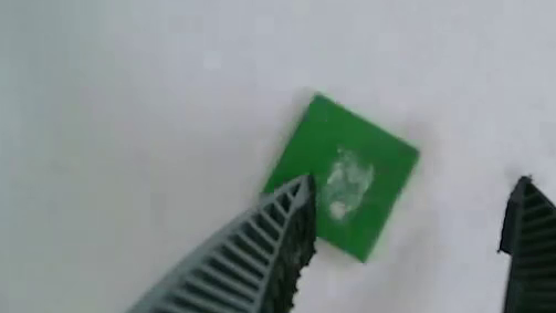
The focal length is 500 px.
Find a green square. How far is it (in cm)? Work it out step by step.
Pixel: (360, 165)
Edges: (286, 147), (392, 206)
Span in the image = sqrt((392 - 286)^2 + (206 - 147)^2) = 121 px
Real span ≈ 3.7 cm
Distance from the camera = focal length * real span / span in the image = 500 * 3.7 / 121 = 15.3 cm
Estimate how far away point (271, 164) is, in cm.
15.2
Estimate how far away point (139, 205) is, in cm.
15.1
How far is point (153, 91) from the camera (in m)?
0.156
